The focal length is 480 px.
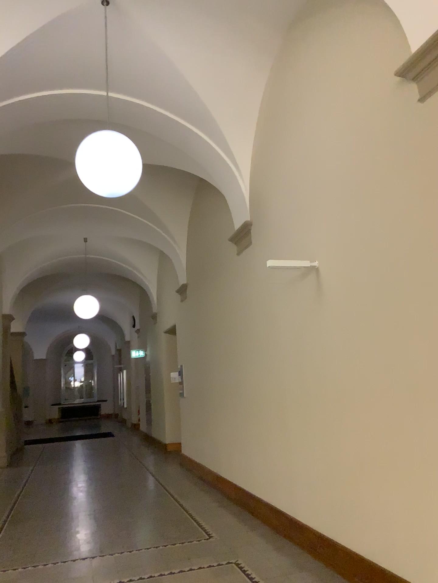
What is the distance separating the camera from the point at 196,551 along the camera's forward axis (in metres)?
4.24

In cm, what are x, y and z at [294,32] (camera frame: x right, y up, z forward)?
(70, 234, 447)

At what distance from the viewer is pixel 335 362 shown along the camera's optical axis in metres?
3.80

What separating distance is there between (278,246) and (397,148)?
190cm

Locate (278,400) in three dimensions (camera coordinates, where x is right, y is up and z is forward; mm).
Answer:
(591, -1136, 4754)

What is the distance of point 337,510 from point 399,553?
0.75 m

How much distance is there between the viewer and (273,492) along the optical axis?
15.7ft

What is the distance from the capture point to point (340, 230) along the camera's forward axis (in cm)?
371

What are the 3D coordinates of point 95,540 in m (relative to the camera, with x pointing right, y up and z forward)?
(-1.15, -2.40, 4.57)

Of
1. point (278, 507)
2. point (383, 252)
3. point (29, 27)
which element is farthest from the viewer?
point (278, 507)

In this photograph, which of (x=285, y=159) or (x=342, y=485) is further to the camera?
(x=285, y=159)

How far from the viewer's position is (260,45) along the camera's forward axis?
4.70m

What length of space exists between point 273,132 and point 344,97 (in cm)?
135

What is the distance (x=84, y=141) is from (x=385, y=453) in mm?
3017

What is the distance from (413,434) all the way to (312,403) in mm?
1300

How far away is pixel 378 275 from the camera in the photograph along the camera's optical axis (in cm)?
324

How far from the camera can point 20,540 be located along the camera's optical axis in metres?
4.58

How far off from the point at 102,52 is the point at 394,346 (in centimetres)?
367

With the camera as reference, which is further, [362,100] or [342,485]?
[342,485]

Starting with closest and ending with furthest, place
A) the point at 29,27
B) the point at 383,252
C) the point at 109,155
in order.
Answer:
1. the point at 383,252
2. the point at 109,155
3. the point at 29,27

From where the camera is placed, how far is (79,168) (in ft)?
11.7

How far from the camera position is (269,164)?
498cm
